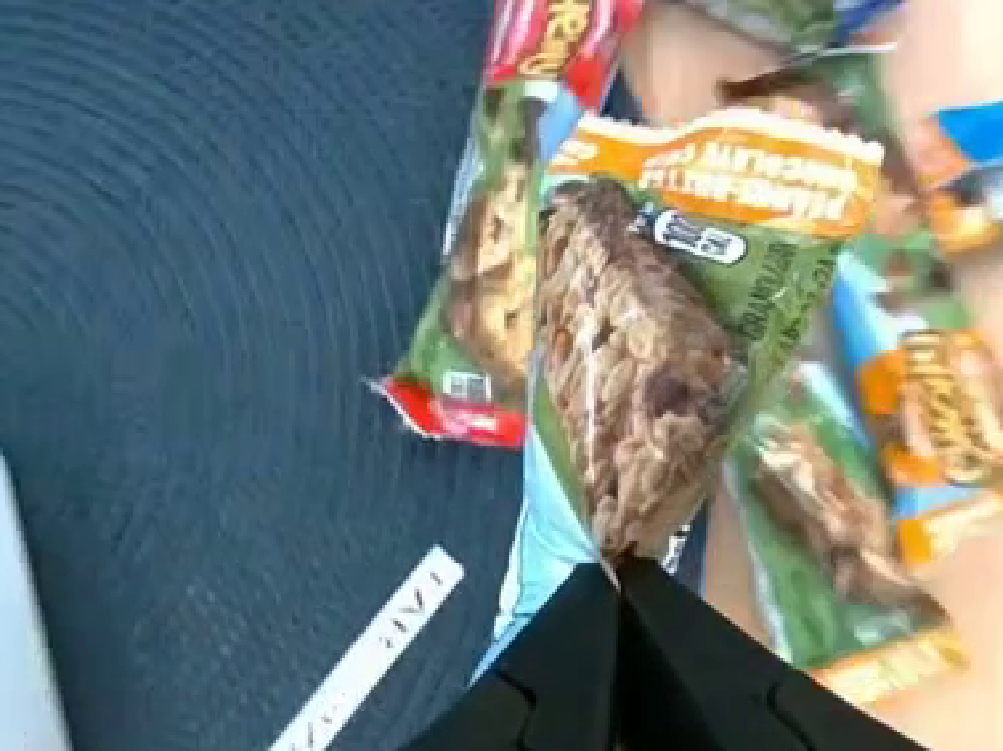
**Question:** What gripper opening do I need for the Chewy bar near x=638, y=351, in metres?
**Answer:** 0.023 m

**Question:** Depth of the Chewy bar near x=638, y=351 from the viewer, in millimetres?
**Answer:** 99 mm

